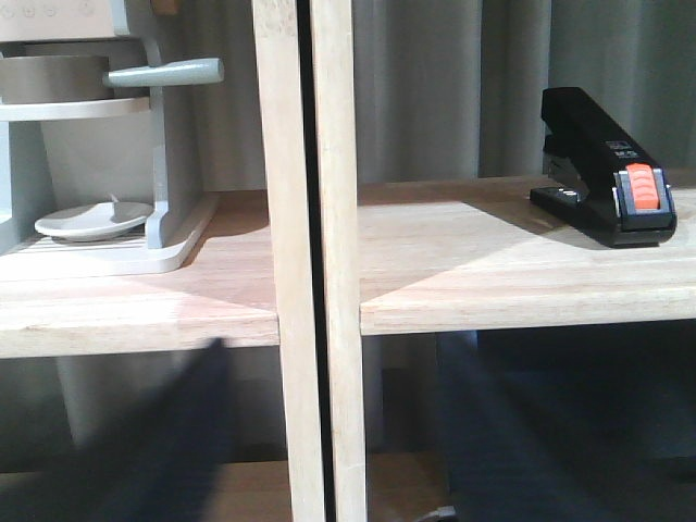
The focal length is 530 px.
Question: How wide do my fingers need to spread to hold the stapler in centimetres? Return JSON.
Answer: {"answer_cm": 7.0}

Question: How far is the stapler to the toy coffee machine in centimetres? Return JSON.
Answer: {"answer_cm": 37.0}

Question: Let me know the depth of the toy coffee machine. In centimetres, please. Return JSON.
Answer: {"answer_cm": 42.2}

